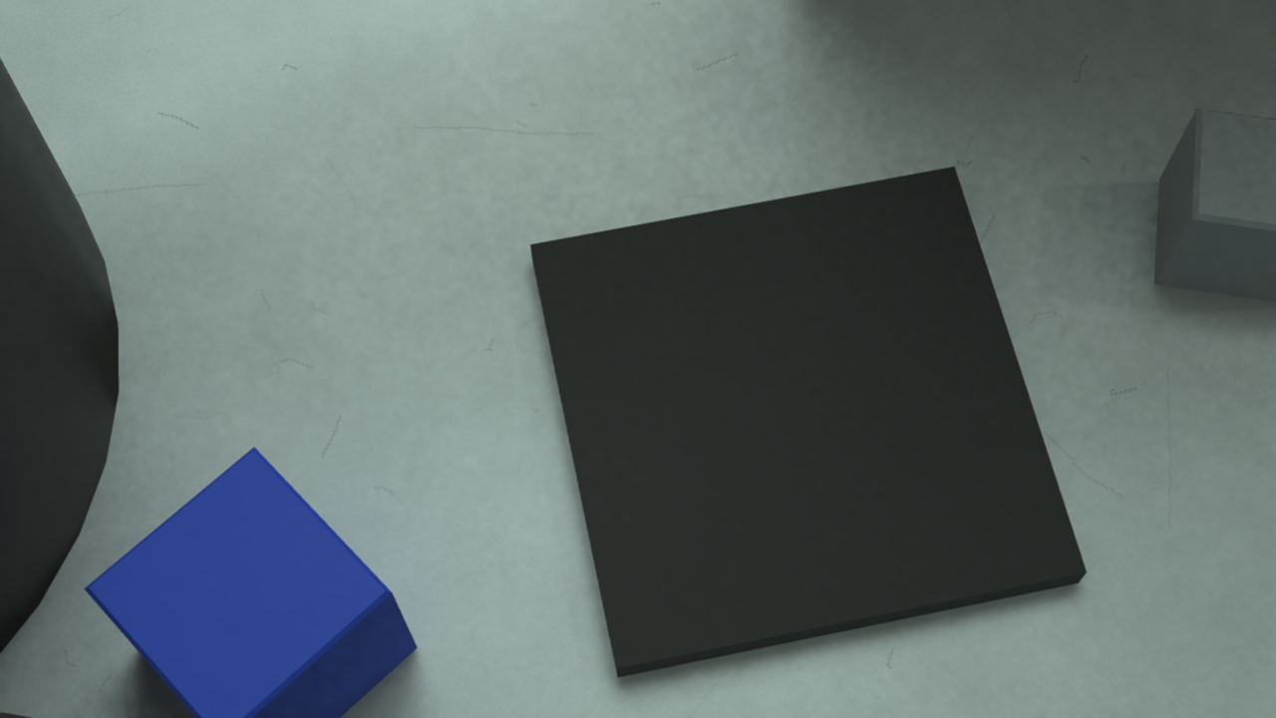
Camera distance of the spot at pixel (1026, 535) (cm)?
The depth is 36.6 cm.
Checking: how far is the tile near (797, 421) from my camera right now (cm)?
Around 37.6 cm.
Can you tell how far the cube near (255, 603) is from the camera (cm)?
Estimated at 32.6 cm.
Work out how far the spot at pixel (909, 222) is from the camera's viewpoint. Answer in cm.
Somewhere near 39.6 cm.
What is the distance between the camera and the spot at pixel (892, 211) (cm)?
39.8 cm from the camera.
